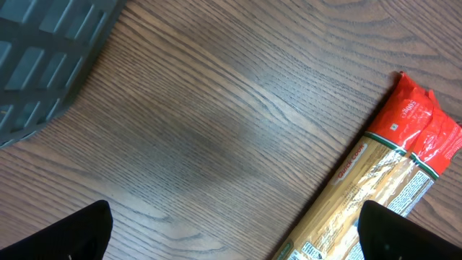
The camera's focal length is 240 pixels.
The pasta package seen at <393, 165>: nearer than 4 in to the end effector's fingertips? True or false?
False
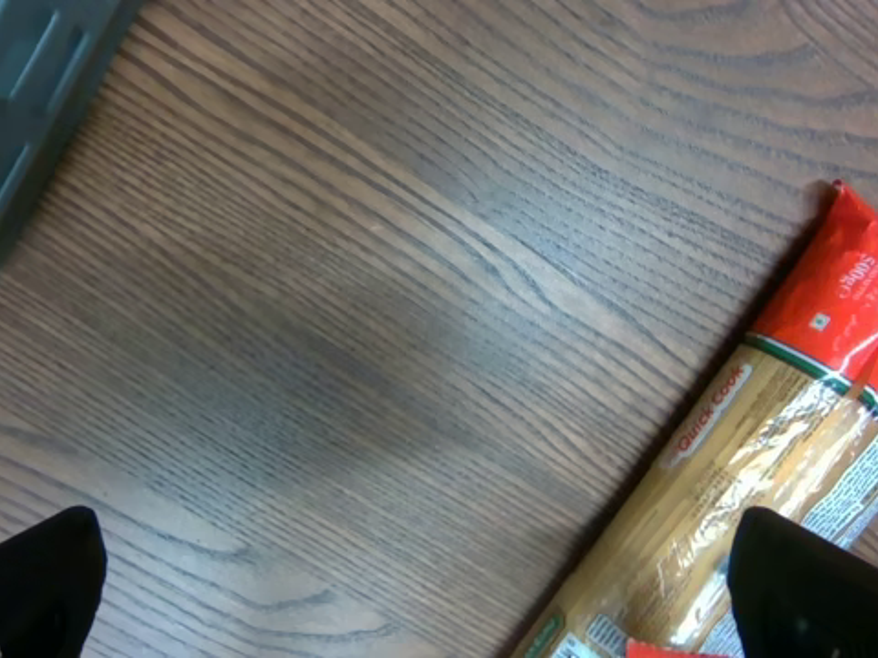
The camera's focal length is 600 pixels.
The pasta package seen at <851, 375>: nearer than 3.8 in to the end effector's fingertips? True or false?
False
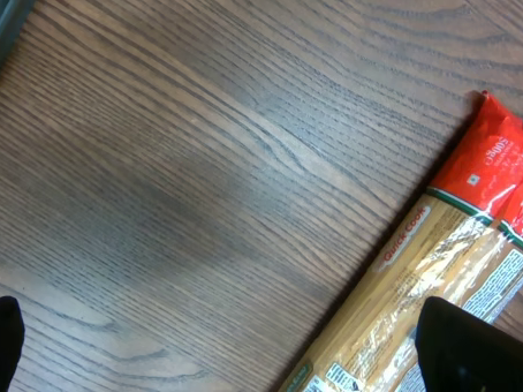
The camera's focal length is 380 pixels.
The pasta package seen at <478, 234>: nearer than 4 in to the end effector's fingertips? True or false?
False
